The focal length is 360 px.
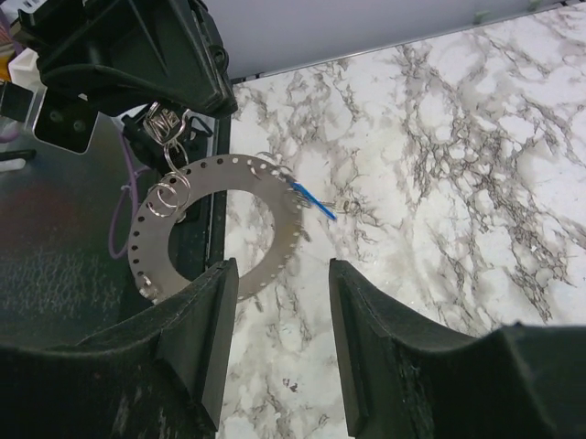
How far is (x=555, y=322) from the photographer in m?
0.383

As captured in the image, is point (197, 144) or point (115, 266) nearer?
point (115, 266)

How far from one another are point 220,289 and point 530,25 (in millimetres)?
782

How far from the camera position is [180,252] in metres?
0.544

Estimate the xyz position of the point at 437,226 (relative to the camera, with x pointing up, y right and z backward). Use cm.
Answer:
(-0.6, 18.7, -47.3)

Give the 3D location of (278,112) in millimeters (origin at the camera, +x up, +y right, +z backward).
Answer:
(202, -32, -664)

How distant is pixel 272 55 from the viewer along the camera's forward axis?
0.756m

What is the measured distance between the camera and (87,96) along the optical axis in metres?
0.236

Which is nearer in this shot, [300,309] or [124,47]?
[124,47]

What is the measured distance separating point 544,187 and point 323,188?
296mm

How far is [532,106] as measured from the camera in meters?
0.543

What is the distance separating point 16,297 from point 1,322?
0.040 meters

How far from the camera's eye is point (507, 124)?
1.755 feet

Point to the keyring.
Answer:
(275, 261)

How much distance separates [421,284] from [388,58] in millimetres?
454

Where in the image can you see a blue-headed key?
(313,201)

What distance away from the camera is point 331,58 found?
0.719 meters

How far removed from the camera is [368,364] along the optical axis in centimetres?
7.4

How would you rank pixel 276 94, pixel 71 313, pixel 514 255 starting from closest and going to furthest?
pixel 514 255 → pixel 71 313 → pixel 276 94
